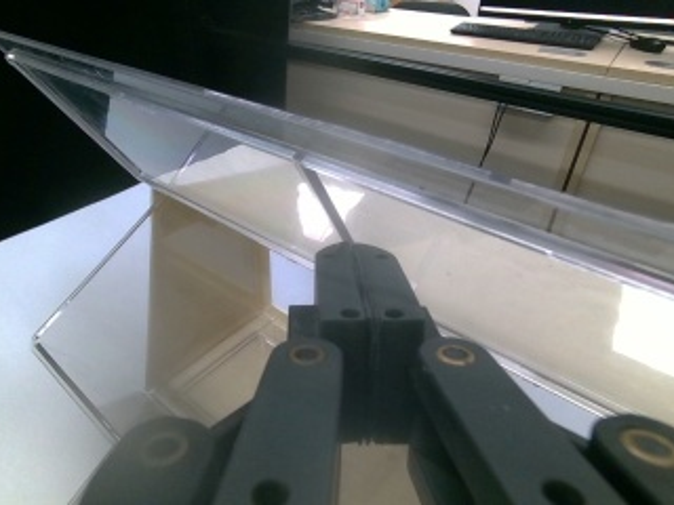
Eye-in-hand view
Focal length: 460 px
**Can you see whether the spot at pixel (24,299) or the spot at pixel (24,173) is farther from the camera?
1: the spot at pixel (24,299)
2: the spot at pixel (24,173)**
2

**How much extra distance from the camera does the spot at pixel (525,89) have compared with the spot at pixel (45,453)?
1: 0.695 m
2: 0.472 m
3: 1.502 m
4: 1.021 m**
1

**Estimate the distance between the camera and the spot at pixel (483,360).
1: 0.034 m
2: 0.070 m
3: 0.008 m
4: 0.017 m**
2

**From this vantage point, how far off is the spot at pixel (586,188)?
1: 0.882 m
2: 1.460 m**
2

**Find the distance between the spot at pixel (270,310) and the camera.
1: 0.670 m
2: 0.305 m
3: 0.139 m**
2

